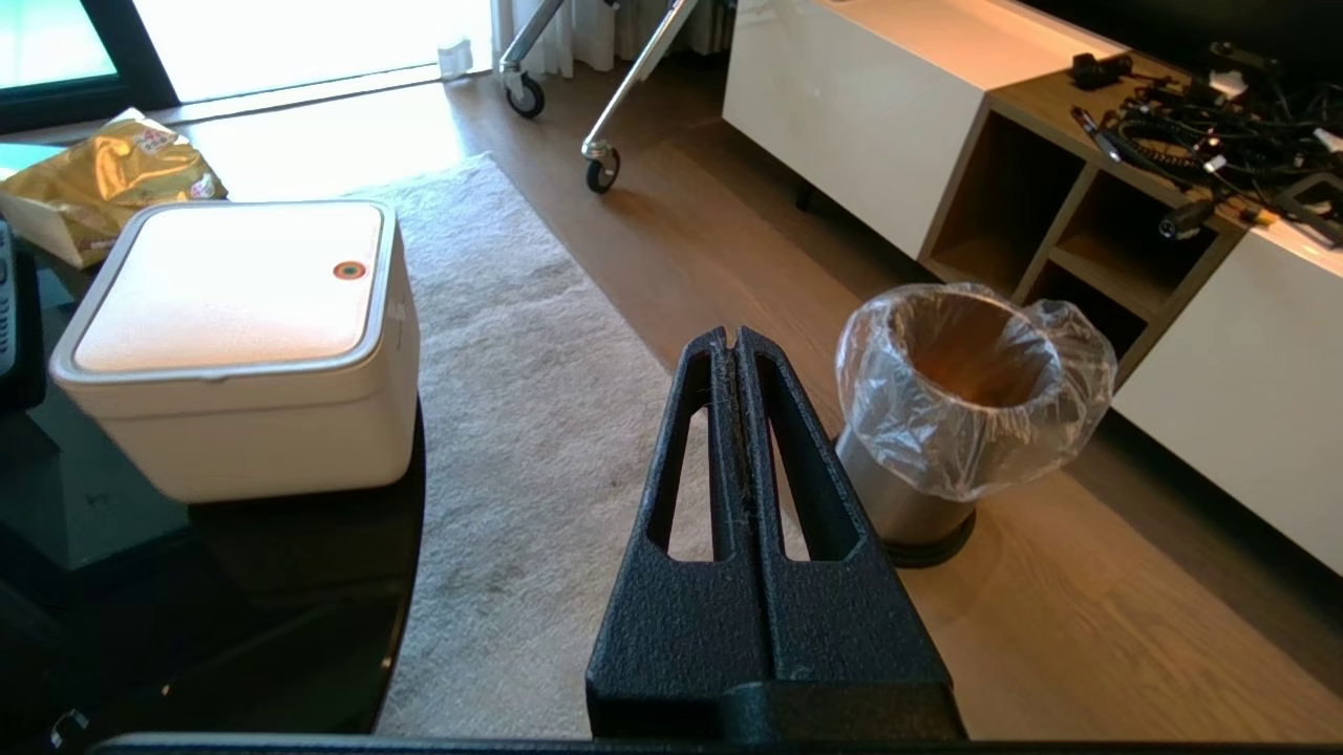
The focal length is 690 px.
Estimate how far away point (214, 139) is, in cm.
153.9
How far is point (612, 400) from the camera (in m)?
1.078
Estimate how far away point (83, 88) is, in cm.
150.3
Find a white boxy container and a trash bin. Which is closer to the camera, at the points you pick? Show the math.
White boxy container: at (235, 358), depth ≈ 33.2 cm
Trash bin: at (977, 375), depth ≈ 84.8 cm
Comparison: 33.2 < 84.8
Answer: white boxy container
